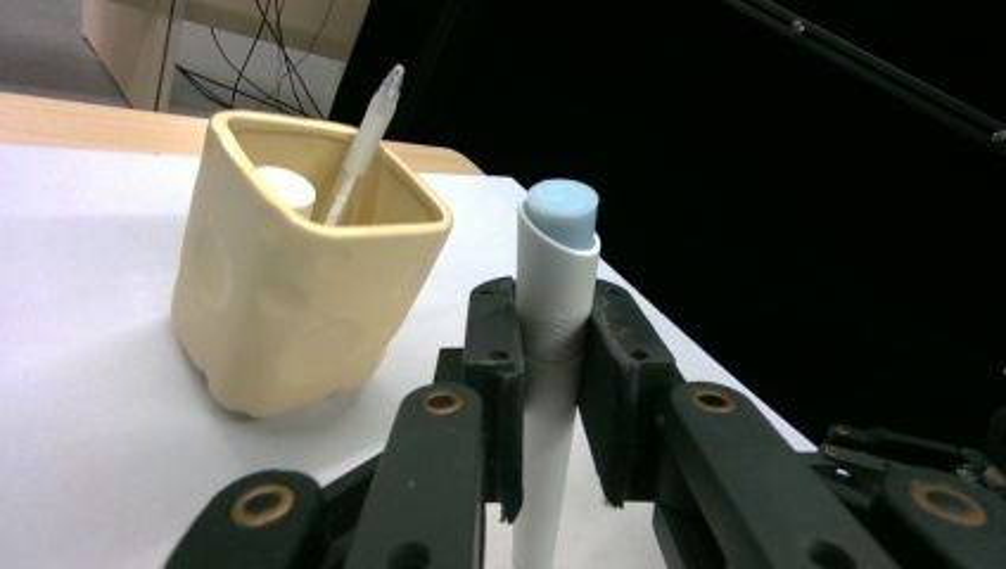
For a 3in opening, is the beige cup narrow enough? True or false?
false
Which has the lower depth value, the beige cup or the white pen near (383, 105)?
the beige cup
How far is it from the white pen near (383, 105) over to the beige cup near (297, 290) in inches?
4.0in
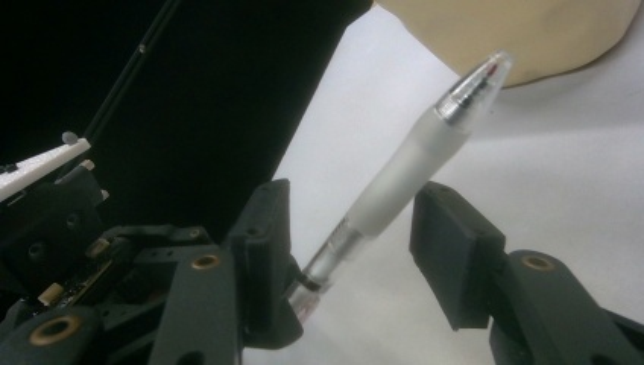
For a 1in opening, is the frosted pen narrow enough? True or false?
true
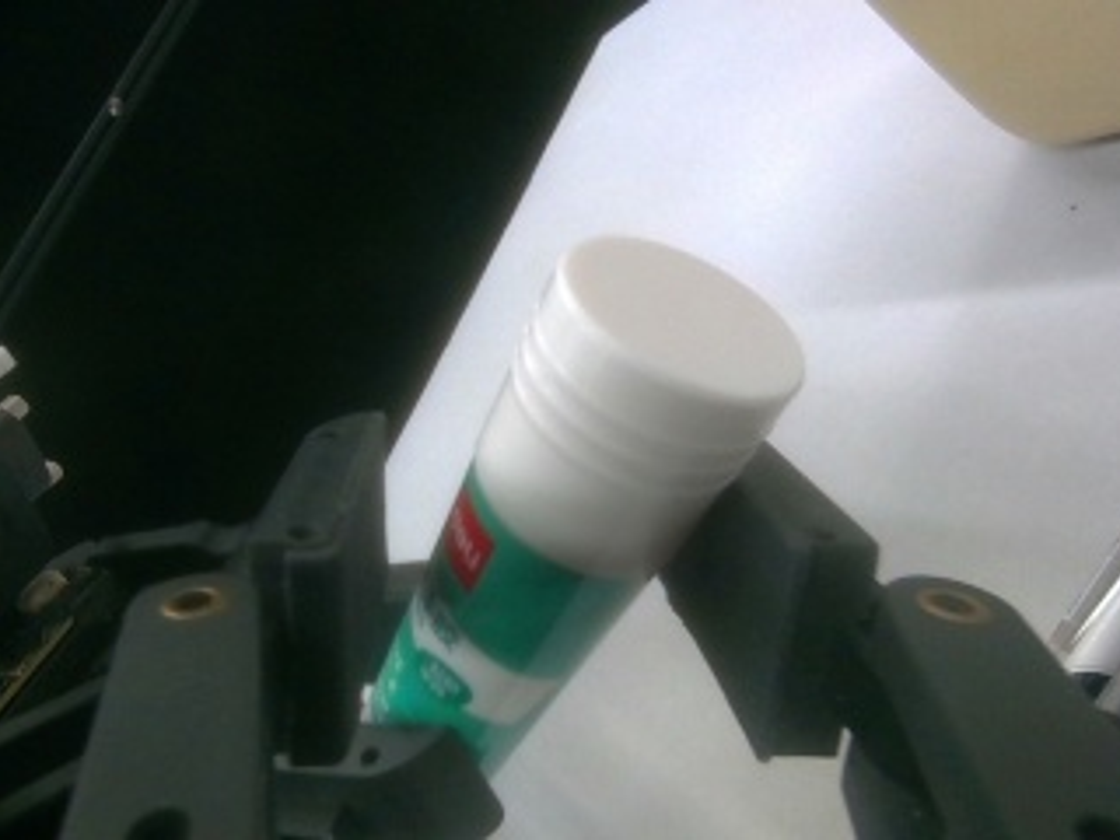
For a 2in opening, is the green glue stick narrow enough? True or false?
true
